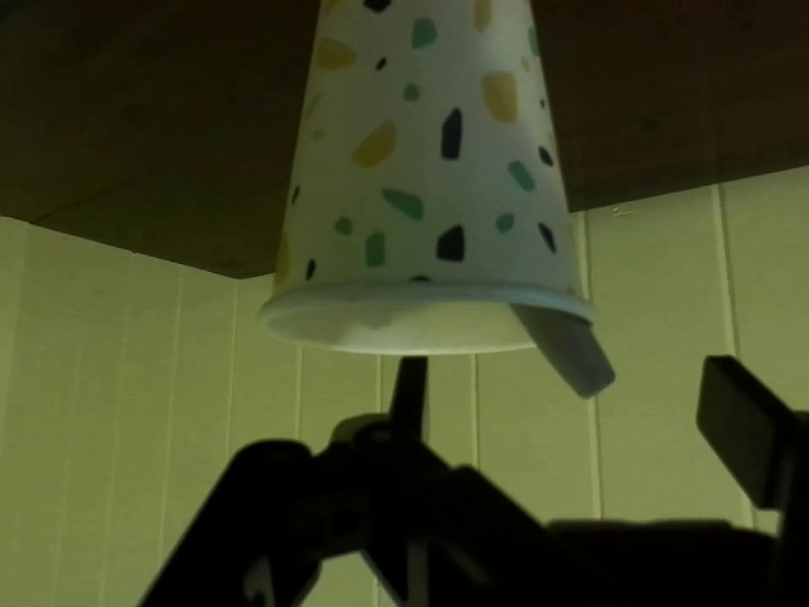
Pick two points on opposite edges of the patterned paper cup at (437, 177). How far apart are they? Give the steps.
True span: about 6.9 cm
Opposite edges: (293, 177), (561, 177)
Apparent span = 561 - 293 = 268 px
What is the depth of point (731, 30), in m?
0.221
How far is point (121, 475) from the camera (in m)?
0.625
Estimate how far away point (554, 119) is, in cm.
28.4
